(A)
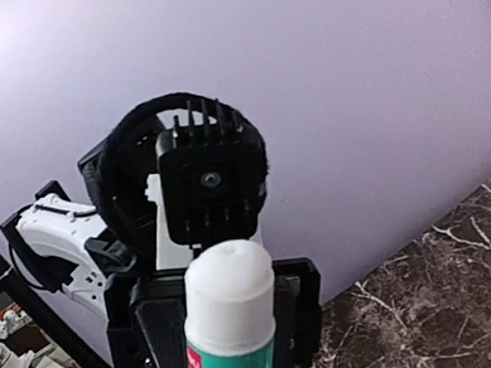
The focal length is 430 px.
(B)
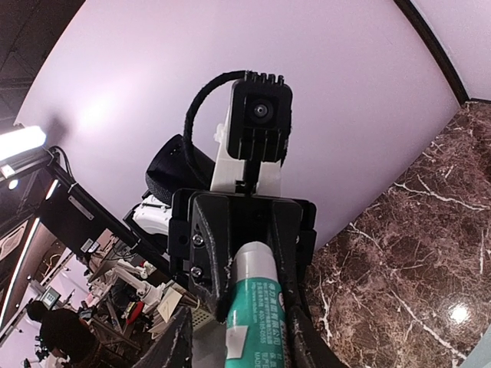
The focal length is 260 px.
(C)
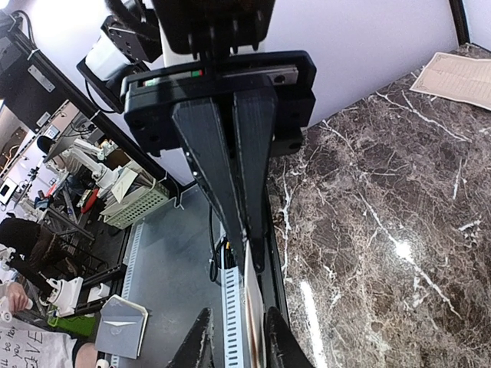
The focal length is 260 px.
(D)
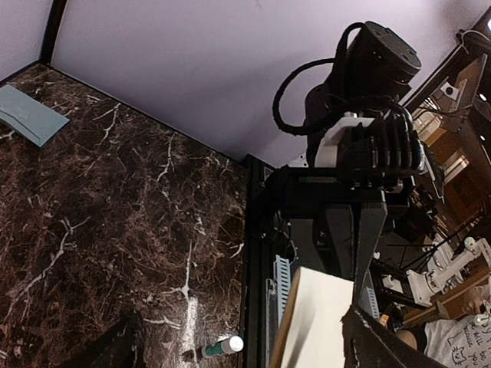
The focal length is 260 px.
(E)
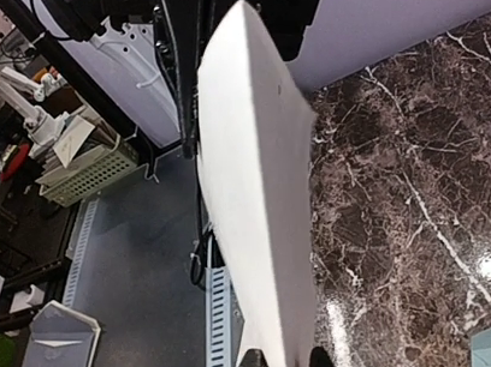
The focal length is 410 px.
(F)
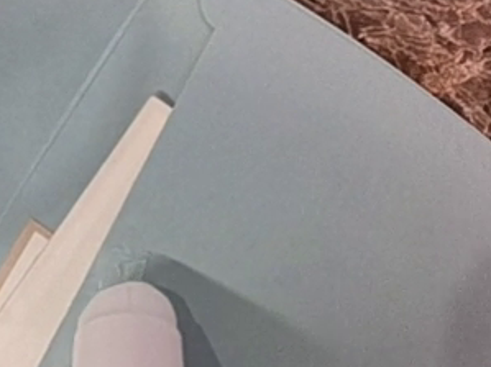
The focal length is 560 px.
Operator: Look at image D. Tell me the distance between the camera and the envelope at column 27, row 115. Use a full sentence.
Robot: The envelope at column 27, row 115 is at a depth of 428 mm.
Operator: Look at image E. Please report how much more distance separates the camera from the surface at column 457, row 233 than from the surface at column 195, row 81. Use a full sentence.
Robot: The surface at column 457, row 233 sits deeper in the scene than the surface at column 195, row 81, by 286 mm.
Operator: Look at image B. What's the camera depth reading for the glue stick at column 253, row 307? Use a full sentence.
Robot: In camera coordinates, the glue stick at column 253, row 307 has a depth of 89 mm.
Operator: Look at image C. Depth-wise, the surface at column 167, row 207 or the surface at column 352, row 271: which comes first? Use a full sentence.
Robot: Between the surface at column 167, row 207 and the surface at column 352, row 271, the one closer to the camera is the surface at column 352, row 271.
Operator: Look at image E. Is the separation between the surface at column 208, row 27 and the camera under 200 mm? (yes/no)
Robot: Yes.
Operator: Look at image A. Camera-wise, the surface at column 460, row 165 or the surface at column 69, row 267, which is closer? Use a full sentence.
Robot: From the camera's viewpoint, the closer of the surface at column 460, row 165 and the surface at column 69, row 267 is the surface at column 69, row 267.
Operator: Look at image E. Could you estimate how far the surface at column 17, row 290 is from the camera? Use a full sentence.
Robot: The distance from the camera to the surface at column 17, row 290 is 876 mm.
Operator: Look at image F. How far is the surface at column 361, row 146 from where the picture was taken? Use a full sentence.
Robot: The distance between the lens and the surface at column 361, row 146 is 114 mm.
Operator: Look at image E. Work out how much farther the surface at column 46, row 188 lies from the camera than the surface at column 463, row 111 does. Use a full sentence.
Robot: Compared with the surface at column 463, row 111, the surface at column 46, row 188 is farther from the lens by 413 mm.
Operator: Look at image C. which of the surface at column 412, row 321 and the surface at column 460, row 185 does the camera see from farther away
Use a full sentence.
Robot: Measured from the camera, the farther of the surface at column 412, row 321 and the surface at column 460, row 185 is the surface at column 460, row 185.
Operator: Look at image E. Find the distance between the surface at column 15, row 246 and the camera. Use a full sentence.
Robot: The surface at column 15, row 246 appears at a camera distance of 2851 mm.
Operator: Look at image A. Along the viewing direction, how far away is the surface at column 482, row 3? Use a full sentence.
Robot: The surface at column 482, row 3 lies at roughly 651 mm from the camera.
